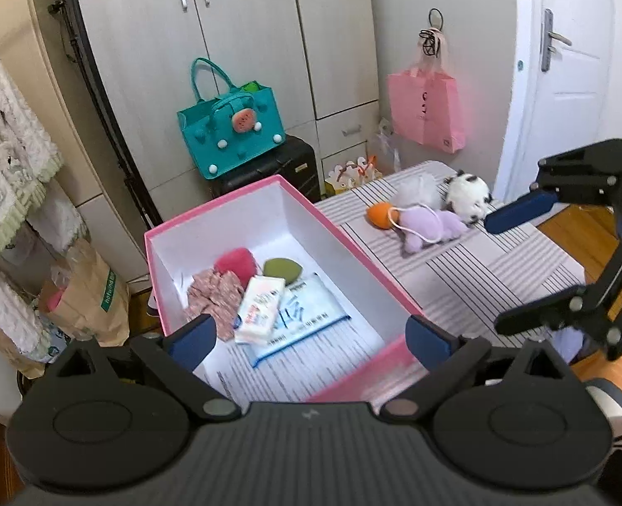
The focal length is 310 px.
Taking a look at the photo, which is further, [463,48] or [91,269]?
[91,269]

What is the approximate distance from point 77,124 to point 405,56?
4.134 ft

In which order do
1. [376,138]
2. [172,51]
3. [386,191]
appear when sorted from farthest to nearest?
[376,138] → [172,51] → [386,191]

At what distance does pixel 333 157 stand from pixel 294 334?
1.133 meters

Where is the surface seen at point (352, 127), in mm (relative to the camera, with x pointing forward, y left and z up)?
(1296, -185, 557)

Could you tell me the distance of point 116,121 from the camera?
2.481ft

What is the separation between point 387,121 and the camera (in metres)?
1.274

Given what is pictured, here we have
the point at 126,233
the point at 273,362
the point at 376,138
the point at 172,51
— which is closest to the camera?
the point at 273,362

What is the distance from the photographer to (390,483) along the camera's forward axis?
3.7cm

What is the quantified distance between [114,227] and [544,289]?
4.455 feet

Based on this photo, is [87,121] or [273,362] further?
[87,121]

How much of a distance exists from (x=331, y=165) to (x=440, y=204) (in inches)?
37.78

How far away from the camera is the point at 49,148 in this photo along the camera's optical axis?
66.5 centimetres

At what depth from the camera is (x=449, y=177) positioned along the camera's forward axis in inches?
22.23

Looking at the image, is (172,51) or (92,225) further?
(92,225)

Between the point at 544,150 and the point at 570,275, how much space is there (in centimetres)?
86.1

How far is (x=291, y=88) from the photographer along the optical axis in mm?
1043

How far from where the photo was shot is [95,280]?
2.928 feet

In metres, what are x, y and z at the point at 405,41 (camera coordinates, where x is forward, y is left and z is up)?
(0.959, -0.369, 0.816)

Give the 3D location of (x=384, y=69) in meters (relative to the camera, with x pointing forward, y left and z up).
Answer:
(1.143, -0.319, 0.785)

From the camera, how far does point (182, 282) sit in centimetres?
43.7

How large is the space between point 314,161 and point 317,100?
1.004 ft

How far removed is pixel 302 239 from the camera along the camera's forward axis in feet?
1.487
